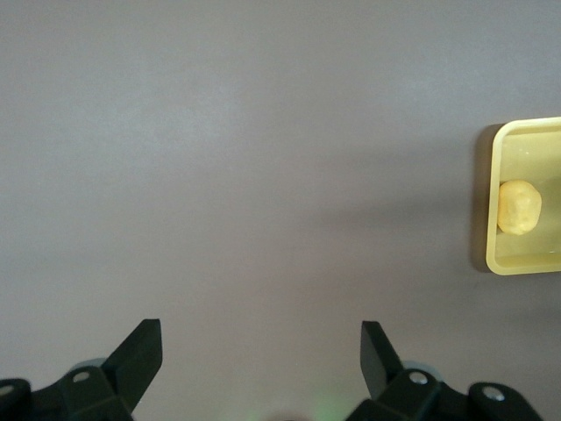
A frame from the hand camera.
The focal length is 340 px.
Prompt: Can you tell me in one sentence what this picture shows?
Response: A yellow tray holding a pale yellow, potato-like lump sits at the right of a plain grey surface, with two black gripper fingers reaching in from the bottom edge.

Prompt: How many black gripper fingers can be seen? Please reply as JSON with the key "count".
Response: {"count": 2}

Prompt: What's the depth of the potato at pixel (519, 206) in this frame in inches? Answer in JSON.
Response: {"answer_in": 21.4}

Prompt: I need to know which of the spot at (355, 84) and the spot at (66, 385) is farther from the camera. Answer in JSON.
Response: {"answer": "spot at (355, 84)"}

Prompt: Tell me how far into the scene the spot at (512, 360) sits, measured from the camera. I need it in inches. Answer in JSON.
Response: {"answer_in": 24.8}

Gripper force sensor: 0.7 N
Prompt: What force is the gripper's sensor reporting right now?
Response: The gripper force sensor reads 0.7 N.

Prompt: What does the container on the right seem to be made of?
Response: Yellow plastic, by the look of it

